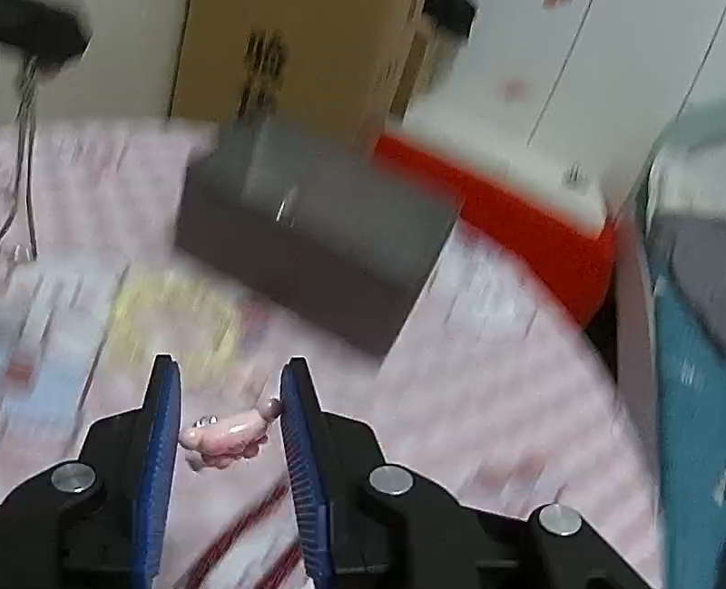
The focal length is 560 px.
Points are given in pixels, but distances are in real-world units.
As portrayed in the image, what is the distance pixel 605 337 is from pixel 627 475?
1.48m

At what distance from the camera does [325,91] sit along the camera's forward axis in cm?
110.0

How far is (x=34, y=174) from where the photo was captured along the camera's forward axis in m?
0.33

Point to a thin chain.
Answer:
(21,179)

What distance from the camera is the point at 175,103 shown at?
1.22 m

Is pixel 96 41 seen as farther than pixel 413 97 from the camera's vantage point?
No

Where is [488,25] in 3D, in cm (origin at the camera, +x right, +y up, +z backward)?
(41.9, 79.0, -154.5)

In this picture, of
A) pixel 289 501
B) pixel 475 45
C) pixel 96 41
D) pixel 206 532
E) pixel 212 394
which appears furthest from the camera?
pixel 475 45

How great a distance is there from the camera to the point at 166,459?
8.9cm

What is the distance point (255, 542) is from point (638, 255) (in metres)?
1.42

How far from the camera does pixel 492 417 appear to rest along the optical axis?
0.31 metres

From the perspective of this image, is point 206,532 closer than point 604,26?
Yes

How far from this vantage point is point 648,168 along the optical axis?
5.239 feet

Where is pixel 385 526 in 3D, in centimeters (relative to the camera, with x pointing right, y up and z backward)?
(0.4, -3.3, -7.5)

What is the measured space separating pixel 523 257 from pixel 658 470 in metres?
0.82

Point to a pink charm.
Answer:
(229, 435)

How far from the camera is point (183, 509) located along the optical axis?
0.21 meters

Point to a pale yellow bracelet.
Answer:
(171,315)

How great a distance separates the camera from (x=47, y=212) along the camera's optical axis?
12.16 inches

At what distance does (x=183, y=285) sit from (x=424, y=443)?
0.16 m
